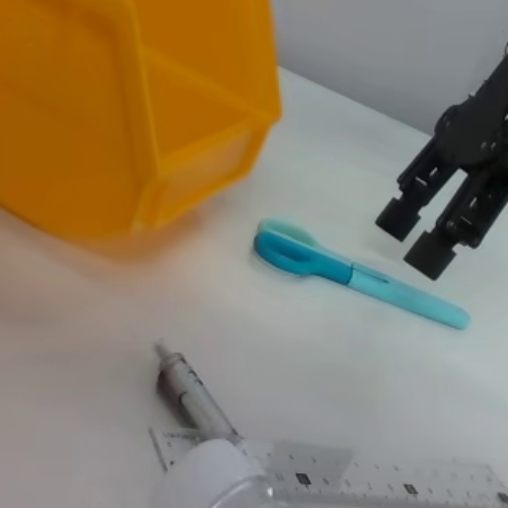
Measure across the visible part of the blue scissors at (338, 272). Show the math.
Physical size ≈ 10.6 cm
Edge pixels: (257, 232), (438, 322)
Size in pixels = sqrt((438 - 257)^2 + (322 - 232)^2) = 202 px
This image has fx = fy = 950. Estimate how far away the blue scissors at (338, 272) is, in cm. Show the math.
Depth = focal length * physical size / size in pixels = 950 * 10.6 / 202 = 49.9 cm
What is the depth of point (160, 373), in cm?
36.3
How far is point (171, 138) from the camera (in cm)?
51.4
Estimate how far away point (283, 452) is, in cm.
34.1
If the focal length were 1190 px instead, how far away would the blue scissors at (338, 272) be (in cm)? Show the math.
Depth = focal length * physical size / size in pixels = 1190 * 10.6 / 202 = 62.4 cm
